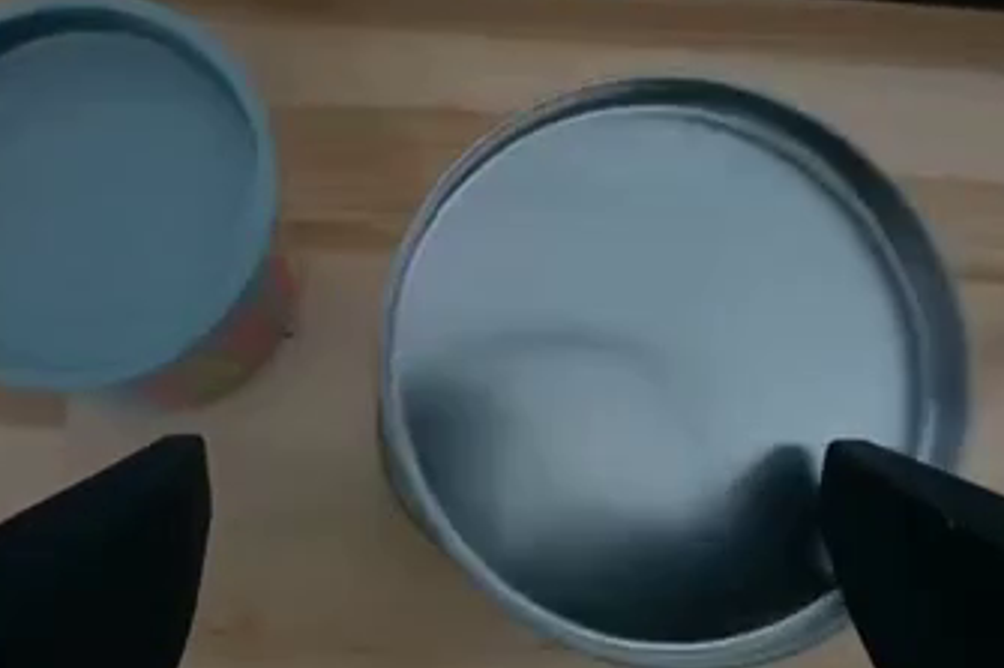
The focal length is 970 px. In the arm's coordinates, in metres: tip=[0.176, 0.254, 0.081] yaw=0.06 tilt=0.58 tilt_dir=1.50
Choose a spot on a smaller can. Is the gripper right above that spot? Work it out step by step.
Smaller can: pixel (73, 196)
Spot straight below the gripper: (533, 491)
Gap right in the picture ≈ -0.067 m
Gap up in the picture ≈ 0.050 m
Picture right, in the arm's axes = (cos(yaw), sin(yaw)) = (cos(0.06), sin(0.06)) = (0.998, 0.060)
Picture up, in the arm's axes = (-sin(yaw), cos(yaw)) = (-0.060, 0.998)
Move = gap right * picture right + gap up * picture up = -0.067 * (0.998, 0.060) + 0.050 * (-0.060, 0.998) = (-0.070, 0.046) m
Target = tip + move = (0.176, 0.254) + (-0.070, 0.046) = (0.106, 0.300) m
Distance to move = sqrt((-0.070)^2 + 0.046^2) = 0.084 m
Lined up (within 0.02 m)? 0.084 >= 0.02, so no
